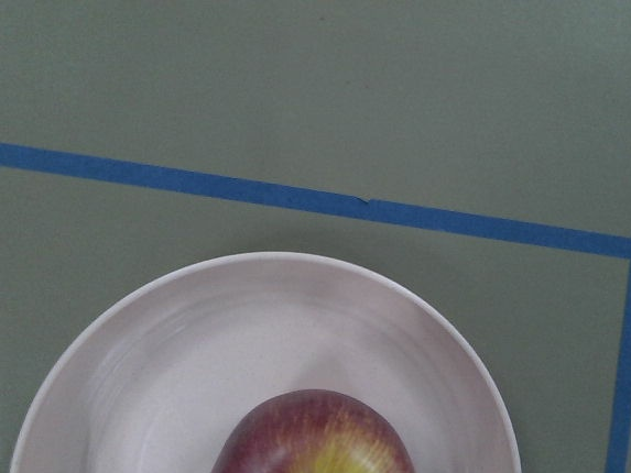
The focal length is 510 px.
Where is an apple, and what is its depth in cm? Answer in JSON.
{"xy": [313, 469], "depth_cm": 16.7}
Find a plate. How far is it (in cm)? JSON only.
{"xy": [199, 364], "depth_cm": 21.8}
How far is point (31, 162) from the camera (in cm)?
21.8
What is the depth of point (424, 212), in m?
0.23
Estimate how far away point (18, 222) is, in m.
0.22
